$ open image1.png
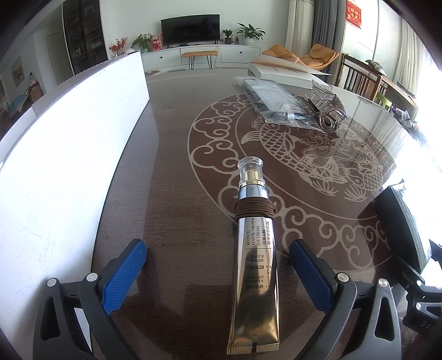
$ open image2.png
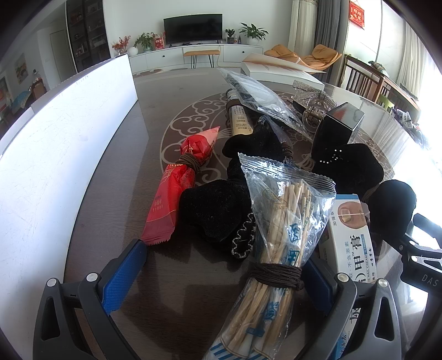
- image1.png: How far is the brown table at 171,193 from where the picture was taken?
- 14.0 centimeters.
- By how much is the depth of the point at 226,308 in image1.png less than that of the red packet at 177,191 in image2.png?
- 2.4 centimeters.
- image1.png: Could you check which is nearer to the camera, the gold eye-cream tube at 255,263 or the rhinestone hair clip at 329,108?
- The gold eye-cream tube.
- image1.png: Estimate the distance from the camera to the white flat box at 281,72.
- 32.3 centimeters.
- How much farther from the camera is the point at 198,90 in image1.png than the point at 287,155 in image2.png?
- 14.8 centimeters.
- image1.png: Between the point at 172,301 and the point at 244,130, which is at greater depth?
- The point at 244,130.
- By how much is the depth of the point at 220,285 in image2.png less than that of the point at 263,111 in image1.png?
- 11.2 centimeters.
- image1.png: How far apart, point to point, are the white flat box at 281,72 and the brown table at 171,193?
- 40.3 centimeters.
